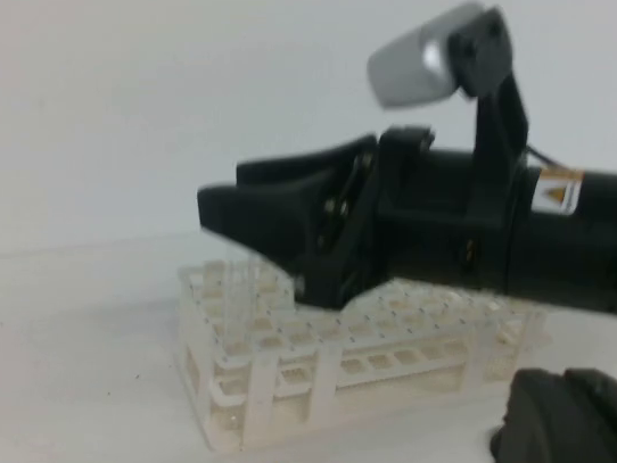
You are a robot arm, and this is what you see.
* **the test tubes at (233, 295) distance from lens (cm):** 43.4
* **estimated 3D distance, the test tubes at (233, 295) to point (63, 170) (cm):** 22.7
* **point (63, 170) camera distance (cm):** 57.3
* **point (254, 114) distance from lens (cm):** 61.1
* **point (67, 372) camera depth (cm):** 46.8
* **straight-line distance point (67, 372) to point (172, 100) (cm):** 23.9
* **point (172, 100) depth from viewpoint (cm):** 58.0
